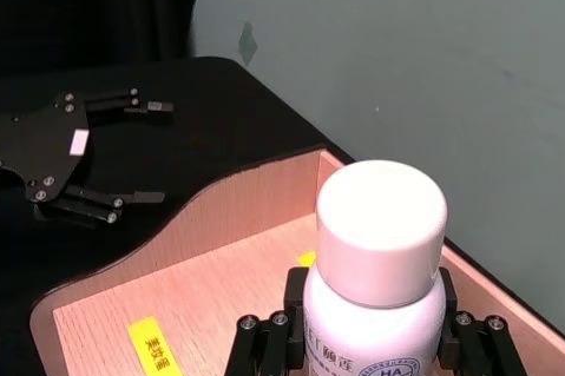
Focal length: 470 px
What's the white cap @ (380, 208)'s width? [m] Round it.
0.03

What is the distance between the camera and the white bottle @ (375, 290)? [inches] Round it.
5

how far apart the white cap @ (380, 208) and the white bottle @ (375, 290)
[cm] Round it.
2

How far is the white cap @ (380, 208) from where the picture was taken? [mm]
120

